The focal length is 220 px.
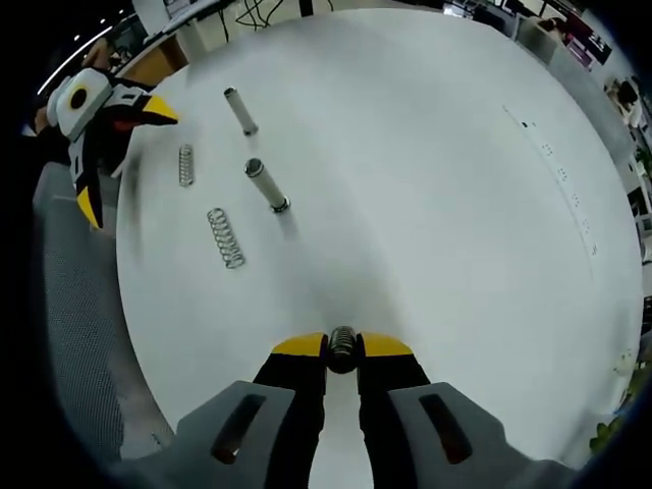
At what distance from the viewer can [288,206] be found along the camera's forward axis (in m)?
0.165

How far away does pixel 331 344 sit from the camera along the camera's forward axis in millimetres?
108

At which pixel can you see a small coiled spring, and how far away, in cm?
[341,349], 9.9 cm

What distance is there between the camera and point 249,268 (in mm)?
156

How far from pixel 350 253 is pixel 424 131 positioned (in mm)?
141

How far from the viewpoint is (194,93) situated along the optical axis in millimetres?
232

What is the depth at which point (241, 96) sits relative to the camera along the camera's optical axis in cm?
21.2

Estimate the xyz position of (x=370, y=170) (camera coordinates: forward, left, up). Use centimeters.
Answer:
(17.1, -2.9, 5.8)

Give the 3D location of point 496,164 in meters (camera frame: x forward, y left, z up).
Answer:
(0.169, -0.169, 0.079)

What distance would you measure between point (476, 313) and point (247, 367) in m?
0.183

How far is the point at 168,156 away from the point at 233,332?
22.7 cm

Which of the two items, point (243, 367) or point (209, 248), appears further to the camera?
point (209, 248)

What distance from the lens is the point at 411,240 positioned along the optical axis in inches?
6.07

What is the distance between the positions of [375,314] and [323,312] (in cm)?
3.6

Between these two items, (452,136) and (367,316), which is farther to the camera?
(452,136)

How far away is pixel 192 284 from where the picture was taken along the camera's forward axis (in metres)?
0.155

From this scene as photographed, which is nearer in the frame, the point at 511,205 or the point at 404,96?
the point at 511,205

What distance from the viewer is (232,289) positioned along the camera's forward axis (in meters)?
0.152
